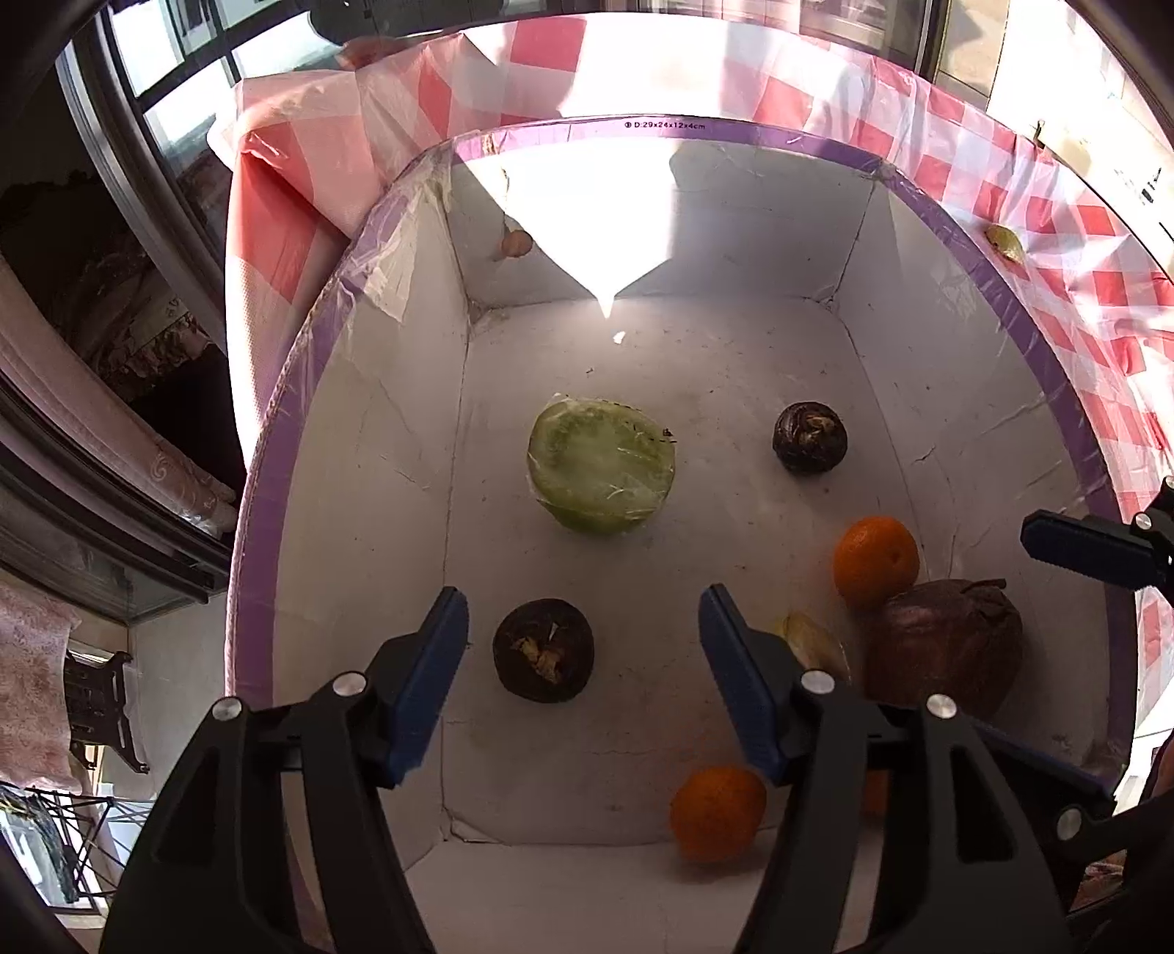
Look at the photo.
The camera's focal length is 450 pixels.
If a ripple spread out evenly in all directions from the camera, which object would it pass first, the large brown fruit located at (946, 646) or the wrapped green fruit located at (601, 464)?
(A) the large brown fruit
(B) the wrapped green fruit
Answer: A
After rotating the image 180 degrees, does the large brown fruit located at (946, 646) appear to the left of the wrapped green fruit located at (601, 464)?
(A) yes
(B) no
Answer: A
Does a push to the left in the image carry the large brown fruit located at (946, 646) toward or away from the wrapped green fruit located at (601, 464)?
(A) away from
(B) toward
Answer: B
